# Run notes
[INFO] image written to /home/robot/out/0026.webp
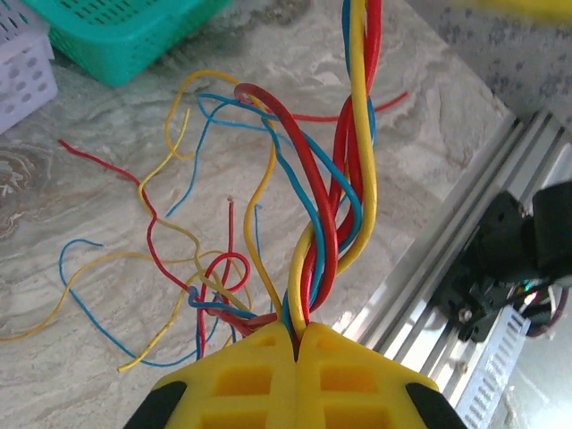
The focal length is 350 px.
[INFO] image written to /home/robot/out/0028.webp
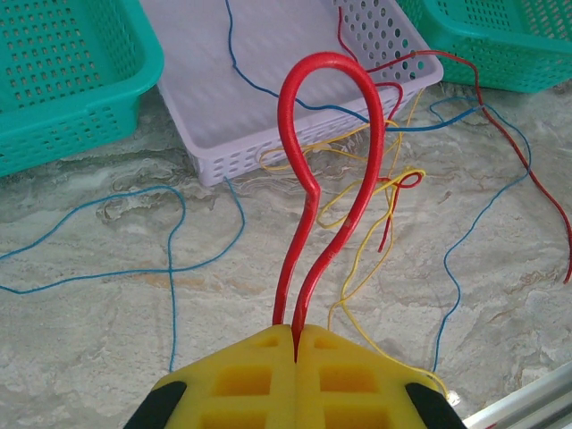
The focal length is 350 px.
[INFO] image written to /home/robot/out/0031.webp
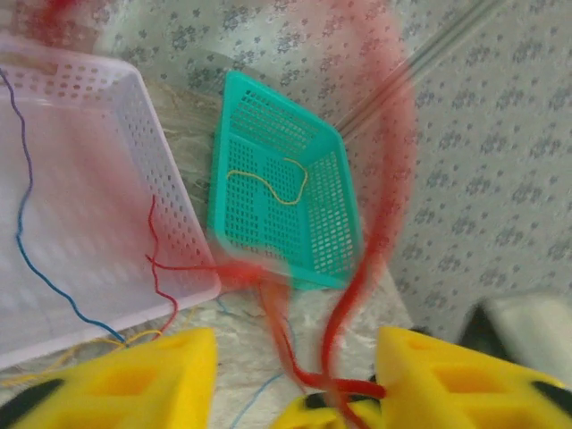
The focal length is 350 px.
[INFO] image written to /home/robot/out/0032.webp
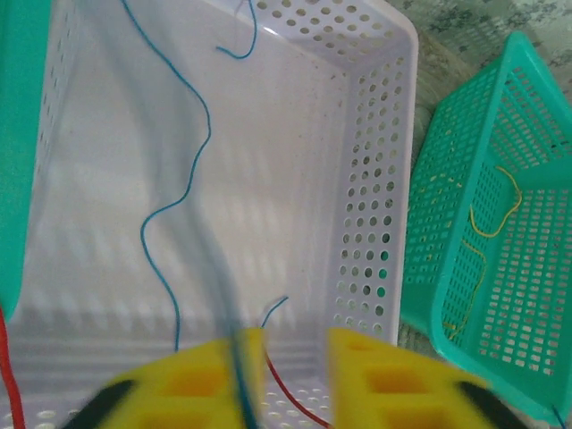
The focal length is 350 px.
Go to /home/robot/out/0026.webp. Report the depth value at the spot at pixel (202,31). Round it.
38 centimeters
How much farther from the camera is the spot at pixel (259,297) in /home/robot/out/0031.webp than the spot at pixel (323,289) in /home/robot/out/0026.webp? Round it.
42 centimeters
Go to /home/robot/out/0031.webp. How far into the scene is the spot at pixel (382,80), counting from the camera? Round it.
82 centimeters
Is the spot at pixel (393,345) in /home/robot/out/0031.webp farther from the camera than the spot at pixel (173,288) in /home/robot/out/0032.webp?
No
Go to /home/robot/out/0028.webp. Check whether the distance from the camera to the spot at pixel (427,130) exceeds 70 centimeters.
No
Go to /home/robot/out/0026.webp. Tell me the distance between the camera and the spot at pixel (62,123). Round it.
30 centimeters
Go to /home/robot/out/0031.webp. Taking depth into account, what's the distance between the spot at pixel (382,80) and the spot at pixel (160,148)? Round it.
59 centimeters
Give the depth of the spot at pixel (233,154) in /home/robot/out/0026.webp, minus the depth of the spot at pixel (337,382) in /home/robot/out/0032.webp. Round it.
28 centimeters
